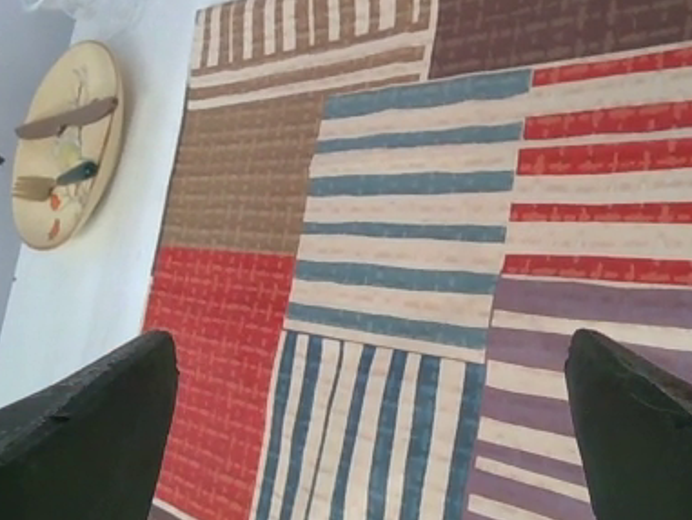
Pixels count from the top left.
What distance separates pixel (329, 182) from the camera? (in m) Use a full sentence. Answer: The depth of pixel (329, 182) is 0.435 m.
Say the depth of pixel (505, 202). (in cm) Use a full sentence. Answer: Seen from the camera, pixel (505, 202) lies at a depth of 34.4 cm.
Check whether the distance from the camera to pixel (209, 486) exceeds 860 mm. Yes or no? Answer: no
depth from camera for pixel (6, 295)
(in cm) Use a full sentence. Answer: The range from the camera to pixel (6, 295) is 81.3 cm.
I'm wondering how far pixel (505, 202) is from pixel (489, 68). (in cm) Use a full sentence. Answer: The 3D distance between pixel (489, 68) and pixel (505, 202) comes to 7.6 cm.
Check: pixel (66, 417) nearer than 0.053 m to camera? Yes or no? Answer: no
